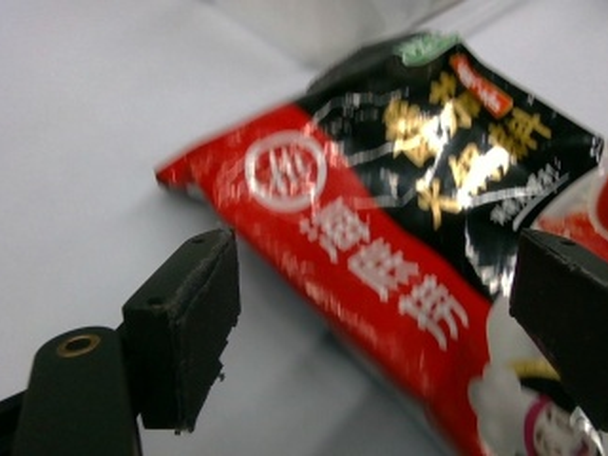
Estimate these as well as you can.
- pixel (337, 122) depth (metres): 0.150
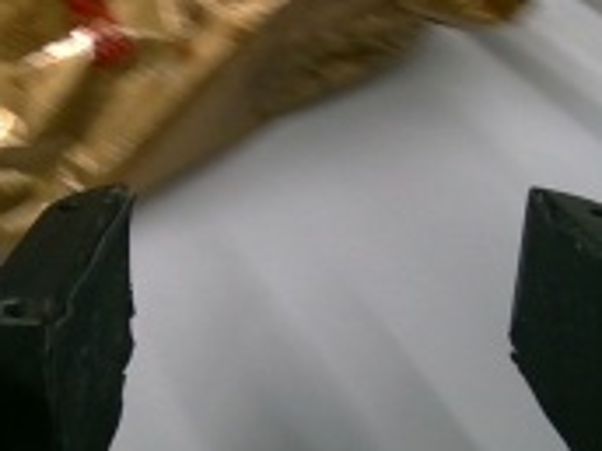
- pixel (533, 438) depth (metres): 0.127
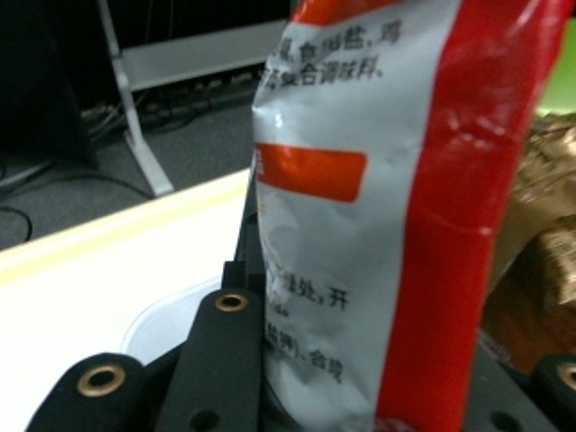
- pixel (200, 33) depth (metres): 1.556
